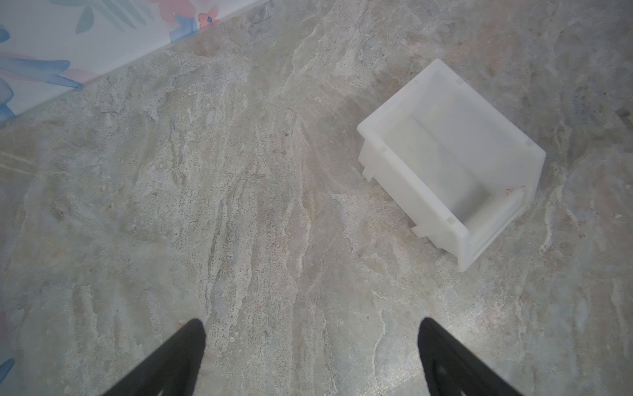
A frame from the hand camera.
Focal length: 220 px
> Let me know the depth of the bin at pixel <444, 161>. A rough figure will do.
290 mm.
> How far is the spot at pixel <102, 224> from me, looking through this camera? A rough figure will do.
293 mm.
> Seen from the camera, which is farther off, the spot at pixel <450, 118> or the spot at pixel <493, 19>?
The spot at pixel <493, 19>.
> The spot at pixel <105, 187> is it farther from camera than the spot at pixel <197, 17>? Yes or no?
No.
